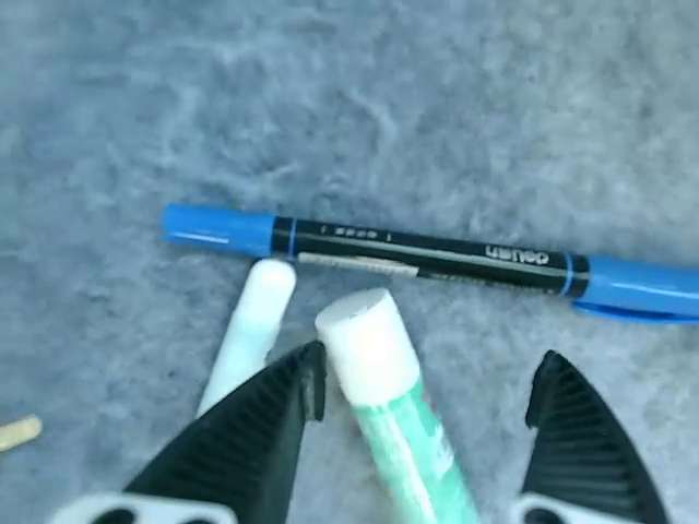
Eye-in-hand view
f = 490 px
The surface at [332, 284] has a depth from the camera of 5.0 inches.
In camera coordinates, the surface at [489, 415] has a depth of 5.5 inches.
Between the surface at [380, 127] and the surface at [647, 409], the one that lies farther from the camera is the surface at [647, 409].
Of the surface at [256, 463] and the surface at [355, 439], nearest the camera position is the surface at [256, 463].
